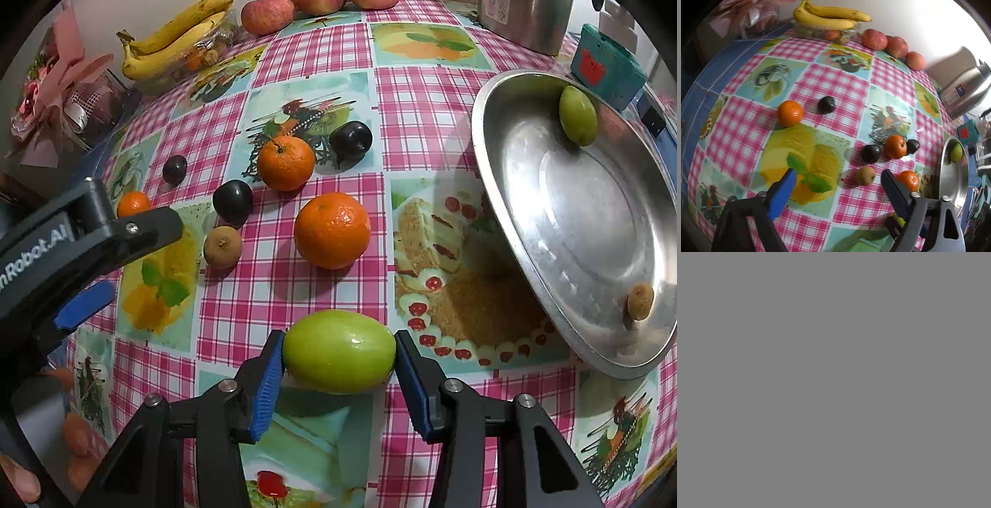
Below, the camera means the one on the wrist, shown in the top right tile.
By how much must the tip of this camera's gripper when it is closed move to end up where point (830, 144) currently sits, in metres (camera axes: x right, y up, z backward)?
(-0.011, 0.023, -0.035)

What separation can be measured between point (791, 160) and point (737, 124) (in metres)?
0.114

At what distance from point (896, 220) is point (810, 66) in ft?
0.958

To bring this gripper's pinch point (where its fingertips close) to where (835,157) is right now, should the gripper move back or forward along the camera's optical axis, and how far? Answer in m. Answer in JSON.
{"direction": "forward", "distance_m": 0.030}

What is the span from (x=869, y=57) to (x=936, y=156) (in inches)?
11.72

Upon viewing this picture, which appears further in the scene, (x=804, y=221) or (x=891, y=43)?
(x=891, y=43)

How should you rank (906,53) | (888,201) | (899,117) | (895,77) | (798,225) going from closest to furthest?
(798,225)
(888,201)
(899,117)
(895,77)
(906,53)

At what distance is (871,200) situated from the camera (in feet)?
0.494

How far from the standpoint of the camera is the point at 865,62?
0.240 meters

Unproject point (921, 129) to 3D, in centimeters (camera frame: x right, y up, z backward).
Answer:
(18.2, 1.6, -21.4)

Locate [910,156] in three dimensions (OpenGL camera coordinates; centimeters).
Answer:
(13.3, -3.8, -18.7)

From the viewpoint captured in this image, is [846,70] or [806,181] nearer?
[806,181]

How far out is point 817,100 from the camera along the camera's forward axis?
0.600ft

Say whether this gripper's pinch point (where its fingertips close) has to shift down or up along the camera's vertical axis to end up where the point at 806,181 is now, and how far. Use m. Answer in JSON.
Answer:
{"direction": "down", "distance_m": 0.023}

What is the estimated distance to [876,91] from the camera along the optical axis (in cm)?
21.5

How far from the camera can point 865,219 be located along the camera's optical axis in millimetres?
139

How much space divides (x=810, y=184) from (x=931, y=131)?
0.283 metres

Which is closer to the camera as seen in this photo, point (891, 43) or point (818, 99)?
point (818, 99)

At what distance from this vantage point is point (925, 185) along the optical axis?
0.579ft

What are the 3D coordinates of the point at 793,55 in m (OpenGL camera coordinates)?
(-0.097, 0.177, -0.205)

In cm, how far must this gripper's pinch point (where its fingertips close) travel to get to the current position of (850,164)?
3.7

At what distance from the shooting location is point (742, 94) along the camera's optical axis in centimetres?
15.8

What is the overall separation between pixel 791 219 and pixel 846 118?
6.57 inches

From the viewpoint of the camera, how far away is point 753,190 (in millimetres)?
121

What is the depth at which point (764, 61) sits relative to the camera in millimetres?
189

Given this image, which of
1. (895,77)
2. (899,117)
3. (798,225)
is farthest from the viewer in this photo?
(895,77)

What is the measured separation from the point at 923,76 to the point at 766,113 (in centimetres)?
47.3
